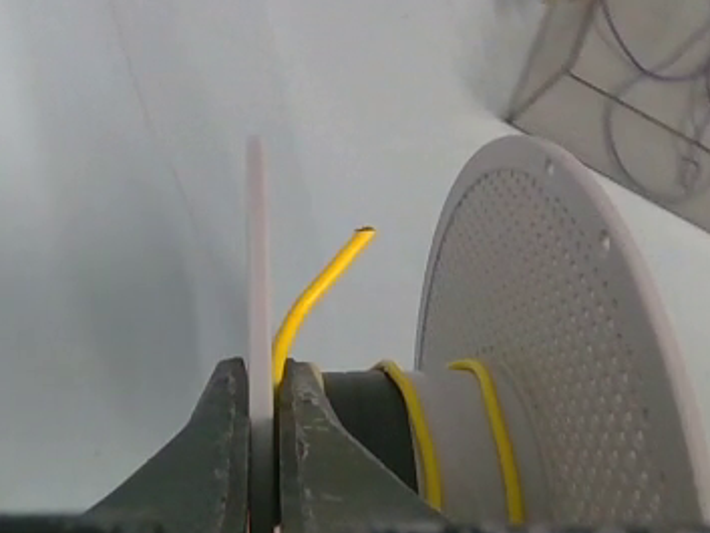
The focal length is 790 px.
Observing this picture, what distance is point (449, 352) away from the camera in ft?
0.717

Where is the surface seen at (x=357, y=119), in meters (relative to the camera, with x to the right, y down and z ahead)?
(0.000, -0.077, 0.419)

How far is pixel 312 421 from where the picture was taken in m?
0.112

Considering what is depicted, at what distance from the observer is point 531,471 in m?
0.169

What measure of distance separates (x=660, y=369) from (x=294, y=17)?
341 millimetres

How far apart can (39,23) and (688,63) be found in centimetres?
37.4

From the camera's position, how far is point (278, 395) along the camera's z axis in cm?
12.6

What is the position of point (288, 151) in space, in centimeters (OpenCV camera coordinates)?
(-3.5, -5.9, 40.3)

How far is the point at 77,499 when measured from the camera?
0.331 m

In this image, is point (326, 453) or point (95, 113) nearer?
point (326, 453)

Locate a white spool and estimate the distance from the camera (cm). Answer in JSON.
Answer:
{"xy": [564, 332], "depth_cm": 15.8}

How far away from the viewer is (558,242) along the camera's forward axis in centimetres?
16.3

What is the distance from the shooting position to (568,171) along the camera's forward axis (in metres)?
0.161

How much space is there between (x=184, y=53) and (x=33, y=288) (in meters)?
0.143

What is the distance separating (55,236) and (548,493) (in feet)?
0.889

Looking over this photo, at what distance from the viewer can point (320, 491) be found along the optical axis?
0.086m

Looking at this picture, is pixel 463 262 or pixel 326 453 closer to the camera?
pixel 326 453

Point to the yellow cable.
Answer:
(318, 282)
